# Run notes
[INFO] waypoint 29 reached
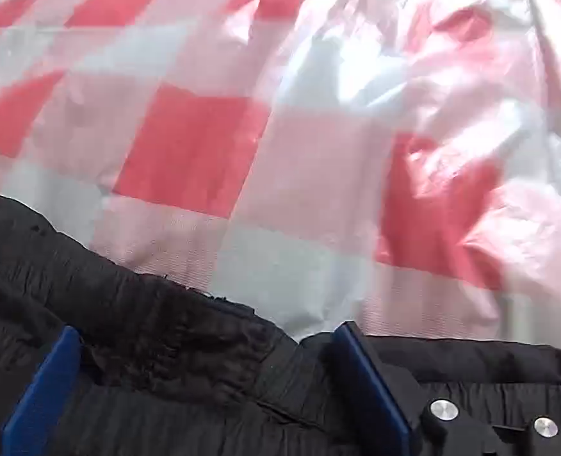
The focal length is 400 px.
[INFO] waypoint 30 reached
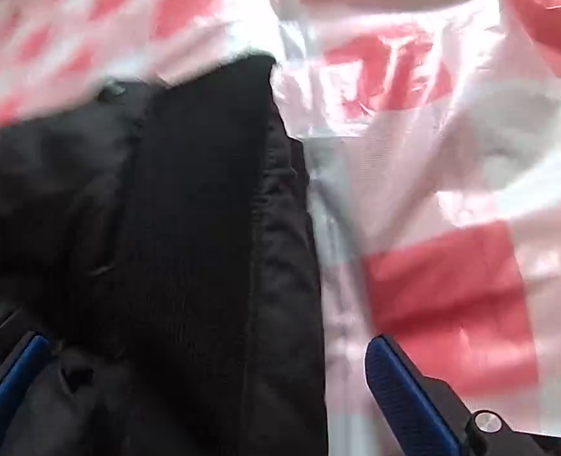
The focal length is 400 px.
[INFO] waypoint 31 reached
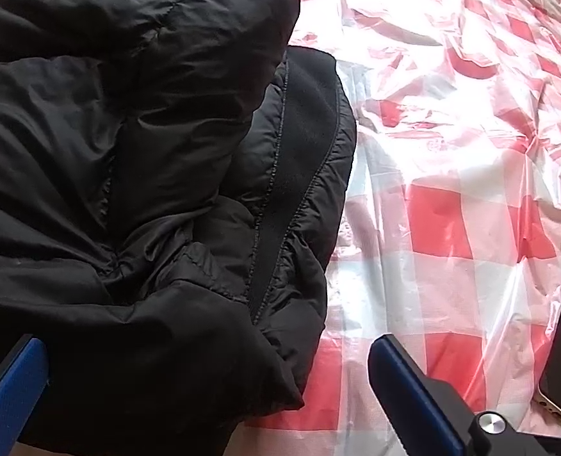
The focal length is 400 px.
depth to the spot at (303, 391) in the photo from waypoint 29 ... 4 in
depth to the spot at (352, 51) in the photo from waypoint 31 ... 16 in
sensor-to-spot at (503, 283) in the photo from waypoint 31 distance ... 11 in
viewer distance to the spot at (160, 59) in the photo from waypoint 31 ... 6 in
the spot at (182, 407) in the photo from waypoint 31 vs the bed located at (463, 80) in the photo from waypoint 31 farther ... the bed located at (463, 80) in the photo from waypoint 31
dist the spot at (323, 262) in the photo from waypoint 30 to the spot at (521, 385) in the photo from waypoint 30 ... 3 in
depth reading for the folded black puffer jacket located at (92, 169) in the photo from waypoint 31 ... 6 in
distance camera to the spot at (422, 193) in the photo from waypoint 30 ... 5 in
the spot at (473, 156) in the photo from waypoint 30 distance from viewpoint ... 5 in
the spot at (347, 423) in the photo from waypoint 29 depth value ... 4 in
